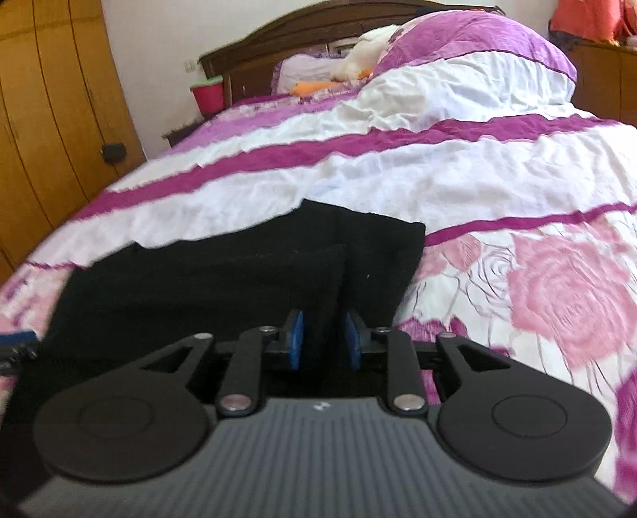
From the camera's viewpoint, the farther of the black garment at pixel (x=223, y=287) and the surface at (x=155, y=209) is the surface at (x=155, y=209).
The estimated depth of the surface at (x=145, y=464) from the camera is 3.3 centimetres.
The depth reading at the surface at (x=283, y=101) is 134.2 centimetres.
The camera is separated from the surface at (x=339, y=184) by 34.1 centimetres.
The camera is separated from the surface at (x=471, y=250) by 20.4 centimetres.
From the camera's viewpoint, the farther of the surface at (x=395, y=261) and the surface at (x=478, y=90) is the surface at (x=478, y=90).
